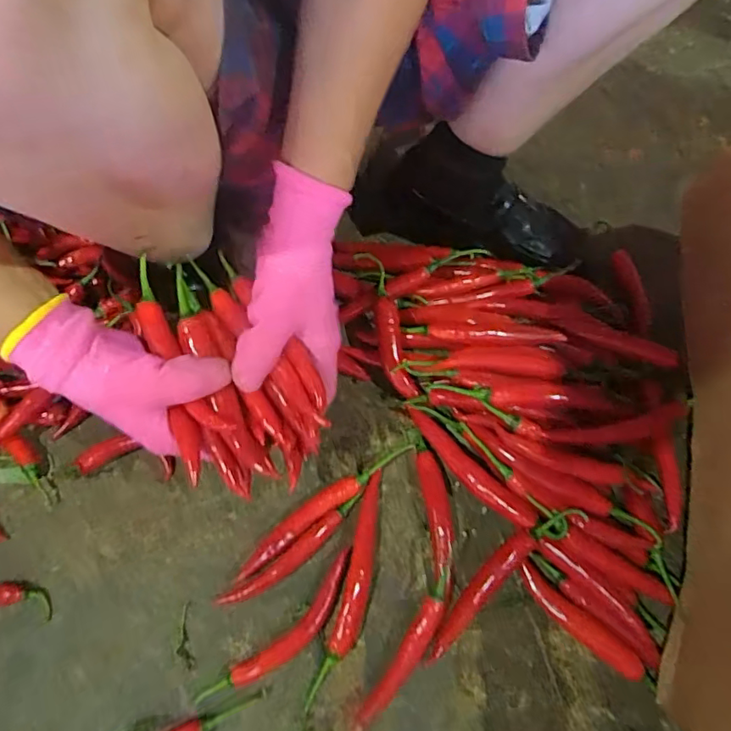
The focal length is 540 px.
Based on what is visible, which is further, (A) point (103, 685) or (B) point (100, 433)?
(B) point (100, 433)

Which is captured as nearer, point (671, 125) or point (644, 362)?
point (644, 362)

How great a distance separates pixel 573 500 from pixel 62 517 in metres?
0.440

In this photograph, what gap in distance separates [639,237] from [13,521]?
2.285ft

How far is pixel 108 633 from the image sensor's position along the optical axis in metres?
0.437

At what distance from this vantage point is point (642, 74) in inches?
29.19

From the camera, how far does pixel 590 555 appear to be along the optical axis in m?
0.449

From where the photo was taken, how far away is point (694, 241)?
494mm

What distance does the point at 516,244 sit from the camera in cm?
56.0

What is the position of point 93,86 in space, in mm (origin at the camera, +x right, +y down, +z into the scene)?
(-100, -102, 199)

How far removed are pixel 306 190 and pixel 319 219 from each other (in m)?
0.020

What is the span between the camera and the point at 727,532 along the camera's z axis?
403 millimetres

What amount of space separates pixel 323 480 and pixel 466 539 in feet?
0.448

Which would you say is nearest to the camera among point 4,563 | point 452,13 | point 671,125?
point 452,13

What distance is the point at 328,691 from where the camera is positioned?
42.3cm

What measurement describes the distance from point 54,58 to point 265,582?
0.393m

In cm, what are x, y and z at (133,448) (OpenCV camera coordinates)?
(-21.5, 7.7, 50.3)

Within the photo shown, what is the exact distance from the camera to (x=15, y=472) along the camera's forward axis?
0.494 meters

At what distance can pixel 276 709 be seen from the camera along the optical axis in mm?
417

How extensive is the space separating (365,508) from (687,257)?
371 millimetres

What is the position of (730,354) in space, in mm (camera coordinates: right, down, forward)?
(291, -8, 432)

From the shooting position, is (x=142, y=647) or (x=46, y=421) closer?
(x=142, y=647)

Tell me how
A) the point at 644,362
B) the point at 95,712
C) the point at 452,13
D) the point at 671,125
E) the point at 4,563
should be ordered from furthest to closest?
the point at 671,125
the point at 644,362
the point at 4,563
the point at 95,712
the point at 452,13
